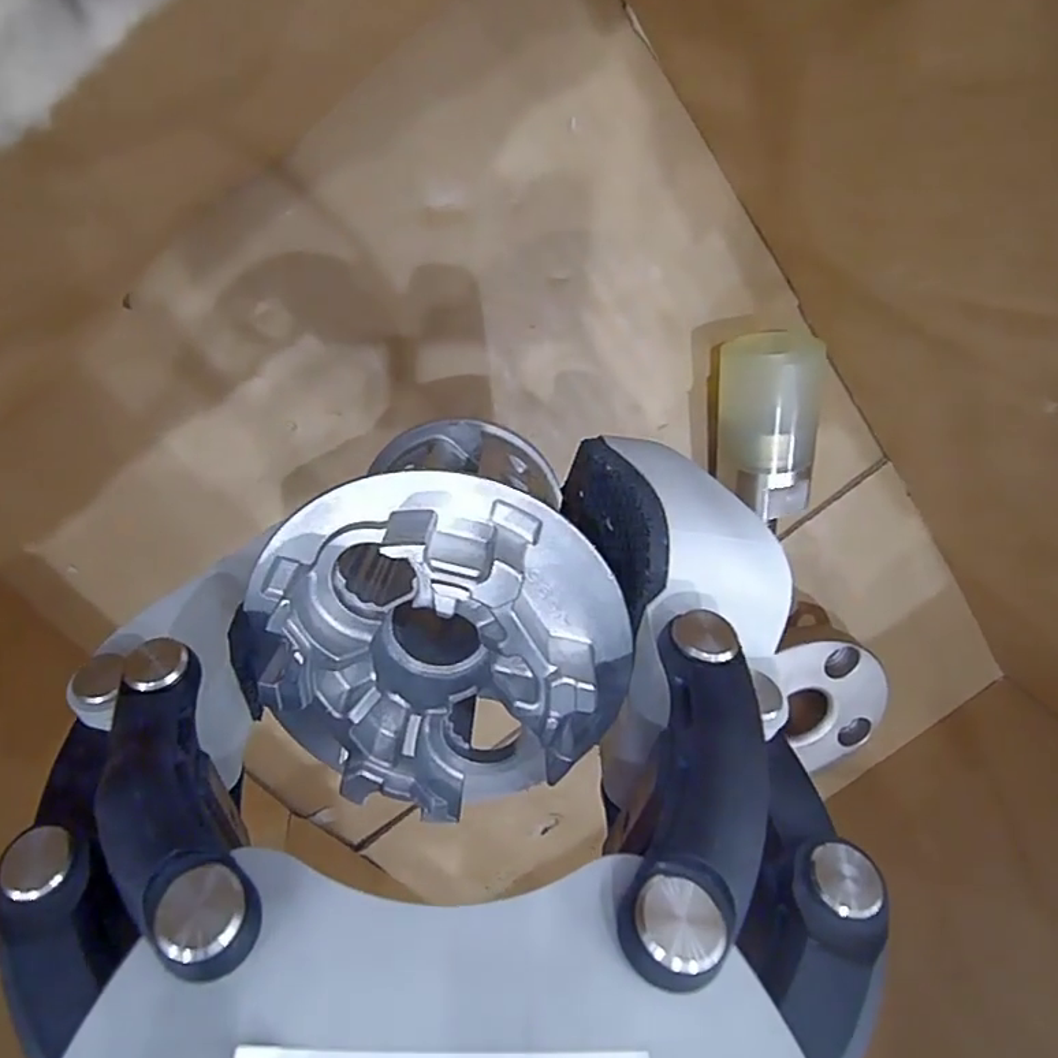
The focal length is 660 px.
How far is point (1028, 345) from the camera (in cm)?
10.7
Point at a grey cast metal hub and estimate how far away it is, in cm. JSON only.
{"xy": [402, 598], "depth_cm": 9.7}
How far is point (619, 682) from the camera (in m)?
0.091
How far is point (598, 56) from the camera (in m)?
0.149
